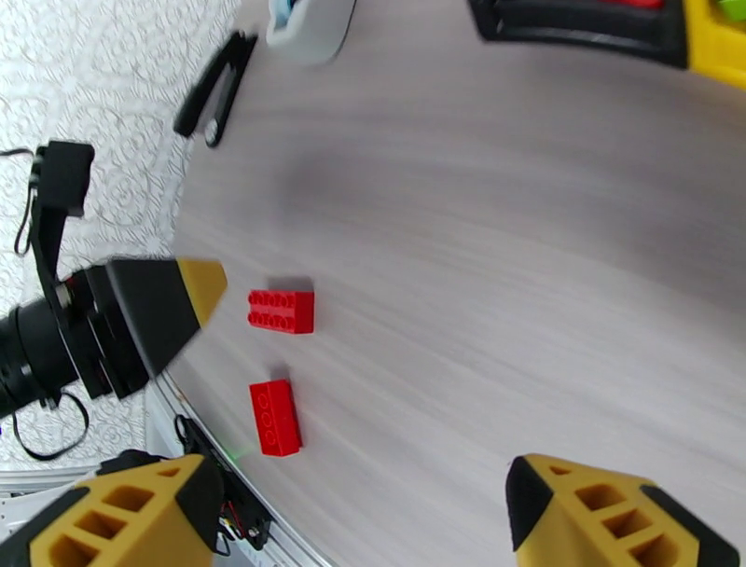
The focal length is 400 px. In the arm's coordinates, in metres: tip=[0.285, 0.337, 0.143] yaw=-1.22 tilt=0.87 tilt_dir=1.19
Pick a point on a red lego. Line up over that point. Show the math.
Red lego: at (275, 418)
Where the gripper would land: (541, 390)
Error right in the picture ≈ -0.201 m
Error up in the picture ≈ -0.043 m
Picture right, in the arm's axes = (cos(yaw), sin(yaw)) = (cos(-1.22), sin(-1.22)) = (0.344, -0.939)
Picture up, in the arm's axes = (-sin(yaw), cos(yaw)) = (0.939, 0.344)
Move = error right × picture right + error up × picture up = -0.201 × (0.344, -0.939) + (-0.043) × (0.939, 0.344) = (-0.110, 0.174) m
Target = tip + move = (0.285, 0.337) + (-0.110, 0.174) = (0.175, 0.511) m
Distance to move = √((-0.110)² + 0.174²) = 0.206 m
Lined up to begin with (within 0.02 m)? 0.206 ≥ 0.02, so no
